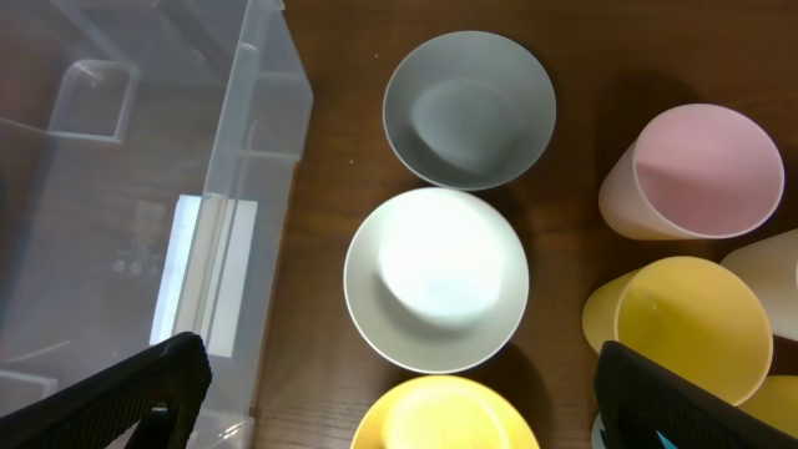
(1) To reach the pink cup at [692, 168], which vertical direction in the picture must the yellow bowl at [444, 418] travel?
Solution: up
(2) which way should the gripper go, right or left, to line up with the pink cup at [692, 168]?
Solution: right
(3) In the wrist camera image, does the pink cup at [692, 168] need to be moved right or left to be at the yellow bowl at [444, 418]?
Solution: left
(4) The gripper won't move. Which way, right or left in this image, does the white bowl at [435, 281] have to travel to get in line with it?
Solution: left
(5) Relative to the photo, should the pink cup at [692, 168] be pushed down or up so it arrives at the white bowl at [435, 281]?
Solution: down
